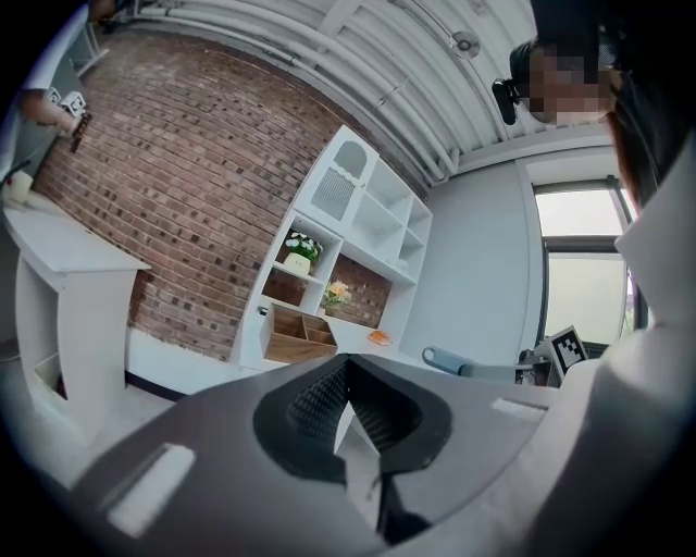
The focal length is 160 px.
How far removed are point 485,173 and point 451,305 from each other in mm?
1489

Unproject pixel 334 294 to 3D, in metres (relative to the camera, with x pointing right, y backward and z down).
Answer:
(-0.073, -0.862, 0.101)

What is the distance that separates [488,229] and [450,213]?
456mm

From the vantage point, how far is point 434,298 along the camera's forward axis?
132.6cm

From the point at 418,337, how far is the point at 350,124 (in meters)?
2.019

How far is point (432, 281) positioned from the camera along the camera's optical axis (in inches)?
55.39

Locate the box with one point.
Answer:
[296, 336]

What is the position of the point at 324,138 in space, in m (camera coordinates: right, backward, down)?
(-0.186, -1.075, -1.086)

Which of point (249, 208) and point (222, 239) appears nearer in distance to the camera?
point (222, 239)

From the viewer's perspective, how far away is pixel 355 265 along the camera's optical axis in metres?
1.277

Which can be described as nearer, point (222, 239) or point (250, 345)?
point (250, 345)

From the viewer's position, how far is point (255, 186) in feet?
2.790

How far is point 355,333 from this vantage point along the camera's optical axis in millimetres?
1164

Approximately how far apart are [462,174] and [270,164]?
6.581 ft

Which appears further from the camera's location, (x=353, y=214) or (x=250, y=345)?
(x=353, y=214)

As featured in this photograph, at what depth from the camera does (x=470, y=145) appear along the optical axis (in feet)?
4.323

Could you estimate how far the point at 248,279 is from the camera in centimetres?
87.3

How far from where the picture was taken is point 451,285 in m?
1.251
